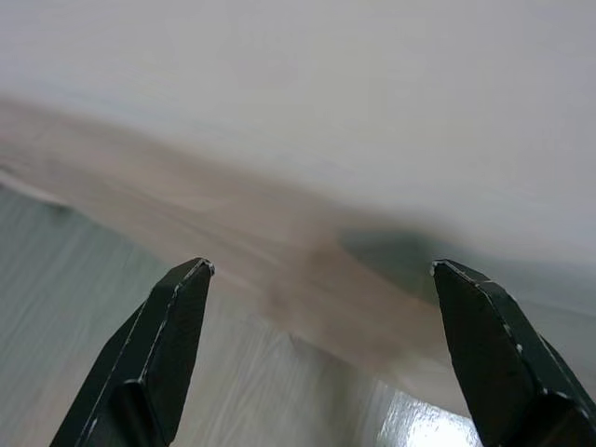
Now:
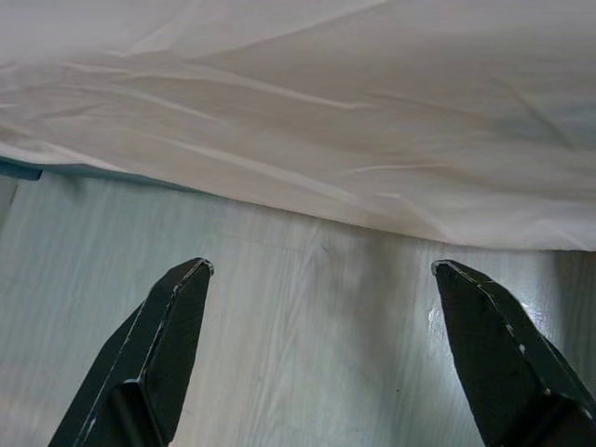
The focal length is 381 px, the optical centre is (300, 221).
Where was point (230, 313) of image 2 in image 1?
hidden
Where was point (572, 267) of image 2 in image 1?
hidden
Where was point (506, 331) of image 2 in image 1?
on the gripper
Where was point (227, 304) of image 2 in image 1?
hidden
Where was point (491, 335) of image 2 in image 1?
on the gripper
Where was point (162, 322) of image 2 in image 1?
on the gripper
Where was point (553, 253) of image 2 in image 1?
hidden
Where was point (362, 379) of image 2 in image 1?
out of view
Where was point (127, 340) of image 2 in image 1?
on the gripper
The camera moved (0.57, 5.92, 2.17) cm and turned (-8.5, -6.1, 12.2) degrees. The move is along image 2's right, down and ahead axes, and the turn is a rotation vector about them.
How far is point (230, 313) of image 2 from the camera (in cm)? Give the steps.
In image 1: hidden, so can't triangulate
Depth by eye ≈ 58.1 cm
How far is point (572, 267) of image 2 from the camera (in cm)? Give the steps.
In image 1: hidden, so can't triangulate
Depth by eye ≈ 39.5 cm
